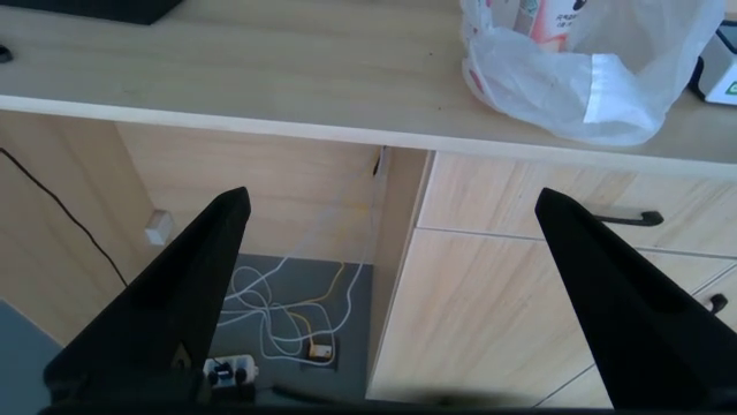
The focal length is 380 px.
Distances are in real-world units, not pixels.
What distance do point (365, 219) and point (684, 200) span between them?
0.825m

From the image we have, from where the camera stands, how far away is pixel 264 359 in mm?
1168

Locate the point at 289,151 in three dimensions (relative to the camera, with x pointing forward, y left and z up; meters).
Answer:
(0.995, 0.213, 0.171)

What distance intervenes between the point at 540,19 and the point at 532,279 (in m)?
0.371

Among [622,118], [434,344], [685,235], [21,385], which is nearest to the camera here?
[622,118]

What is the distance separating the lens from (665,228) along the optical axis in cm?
48.9

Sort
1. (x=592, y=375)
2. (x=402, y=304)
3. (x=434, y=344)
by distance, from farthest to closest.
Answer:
1. (x=592, y=375)
2. (x=434, y=344)
3. (x=402, y=304)

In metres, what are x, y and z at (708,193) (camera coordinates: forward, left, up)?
(0.440, -0.394, 0.028)

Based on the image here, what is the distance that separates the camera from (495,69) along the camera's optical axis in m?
0.347

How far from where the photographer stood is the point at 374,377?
36.36 inches

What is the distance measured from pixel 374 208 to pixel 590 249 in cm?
103.5

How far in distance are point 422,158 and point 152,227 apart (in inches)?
39.91

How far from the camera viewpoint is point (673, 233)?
1.627 feet

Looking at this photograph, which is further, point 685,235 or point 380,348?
point 380,348

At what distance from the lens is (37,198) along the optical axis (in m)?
0.782

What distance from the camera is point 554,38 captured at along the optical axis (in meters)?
0.386

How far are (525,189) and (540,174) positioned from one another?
2.6 centimetres

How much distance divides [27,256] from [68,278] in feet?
0.470

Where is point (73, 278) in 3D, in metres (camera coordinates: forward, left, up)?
(0.940, 0.746, -0.153)

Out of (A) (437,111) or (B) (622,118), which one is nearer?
(B) (622,118)

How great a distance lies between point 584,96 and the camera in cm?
28.3

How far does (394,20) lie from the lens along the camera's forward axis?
578 millimetres

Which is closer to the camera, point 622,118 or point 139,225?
point 622,118
